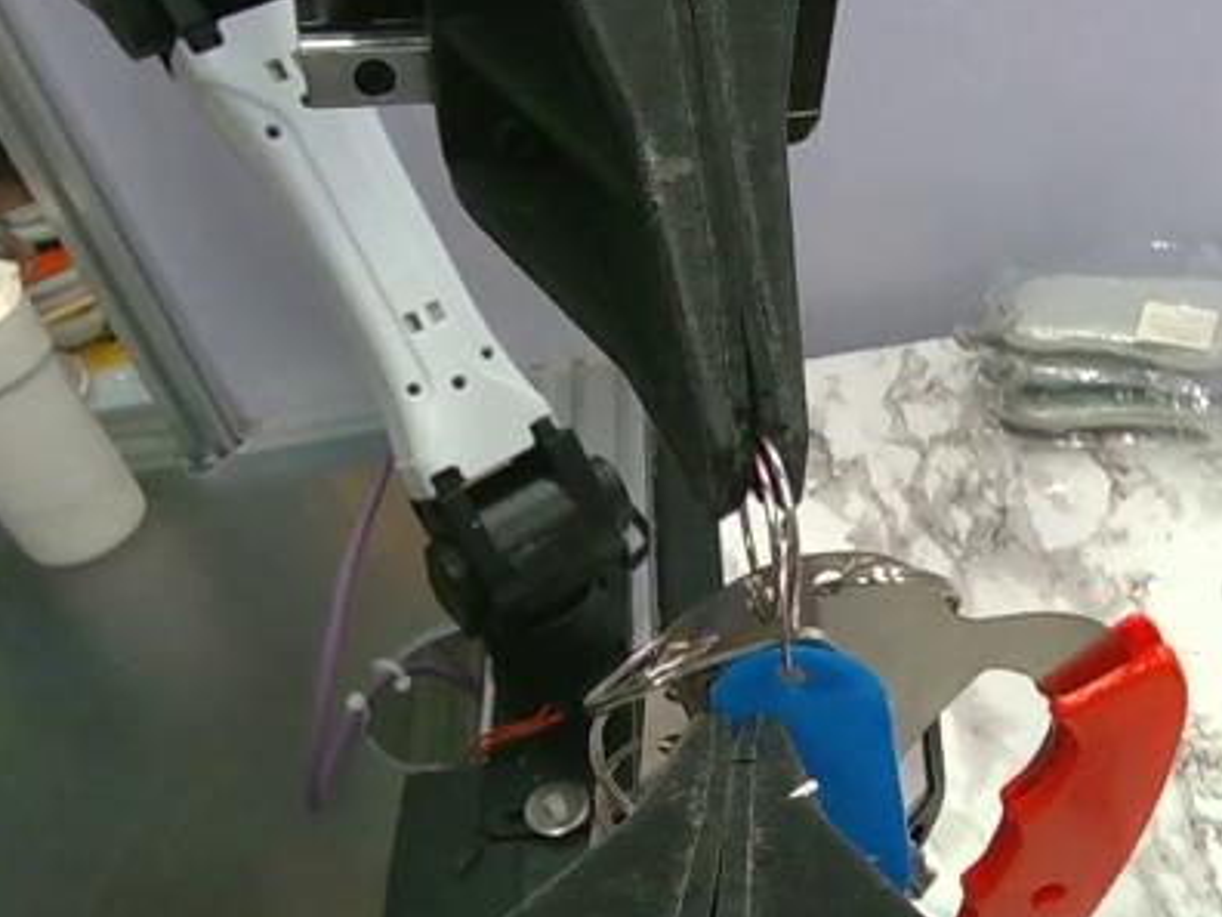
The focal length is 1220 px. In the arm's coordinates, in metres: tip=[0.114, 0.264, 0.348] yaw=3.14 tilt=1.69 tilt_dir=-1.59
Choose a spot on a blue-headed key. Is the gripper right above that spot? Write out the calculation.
Blue-headed key: pixel (843, 733)
Spot straight below the gripper: (739, 744)
Offset right in the image ≈ 0.013 m
Offset up in the image ≈ -0.002 m
Image right, in the arm's axes = (cos(yaw), sin(yaw)) = (cos(3.14), sin(3.14)) = (-1.000, 0.002)
Image up, in the arm's axes = (-sin(yaw), cos(yaw)) = (-0.002, -1.000)
Move = offset right · image right + offset up · image up = 0.013 · (-1.000, 0.002) + (-0.002) · (-0.002, -1.000) = (-0.013, 0.002) m
Goal = tip + move = (0.114, 0.264) + (-0.013, 0.002) = (0.101, 0.266) m
Length of the move = √((-0.013)² + 0.002²) = 0.013 m
Lined up (within 0.02 m)? 0.013 < 0.02, so yes
